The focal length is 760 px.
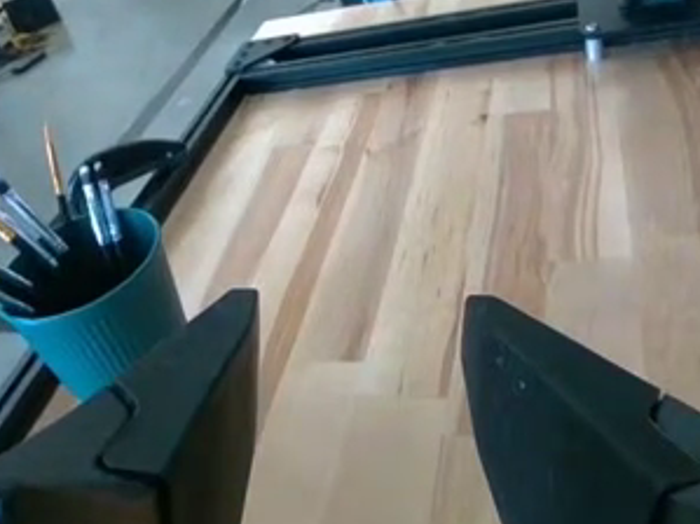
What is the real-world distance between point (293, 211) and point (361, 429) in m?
0.203

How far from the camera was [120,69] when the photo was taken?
10.900ft

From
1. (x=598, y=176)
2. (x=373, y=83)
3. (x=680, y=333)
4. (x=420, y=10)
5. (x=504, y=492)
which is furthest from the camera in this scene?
(x=420, y=10)

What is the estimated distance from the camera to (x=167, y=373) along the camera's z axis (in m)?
0.078

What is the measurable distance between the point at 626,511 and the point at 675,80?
538 millimetres

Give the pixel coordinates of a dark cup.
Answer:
(87,298)

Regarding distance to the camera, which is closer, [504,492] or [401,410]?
[504,492]

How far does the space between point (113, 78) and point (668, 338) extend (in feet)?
10.645

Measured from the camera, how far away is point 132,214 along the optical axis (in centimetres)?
36.6

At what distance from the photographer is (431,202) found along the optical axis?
0.500 m

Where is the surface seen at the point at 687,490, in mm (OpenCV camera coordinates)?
(25, 17, 60)

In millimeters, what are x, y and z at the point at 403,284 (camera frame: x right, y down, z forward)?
(30, 12, 444)

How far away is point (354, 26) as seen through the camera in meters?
0.746

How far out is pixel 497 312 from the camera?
3.87 inches

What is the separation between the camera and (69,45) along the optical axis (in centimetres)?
379.4

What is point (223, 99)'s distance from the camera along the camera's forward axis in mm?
669

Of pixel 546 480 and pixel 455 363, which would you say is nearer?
pixel 546 480

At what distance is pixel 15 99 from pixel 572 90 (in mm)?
3334
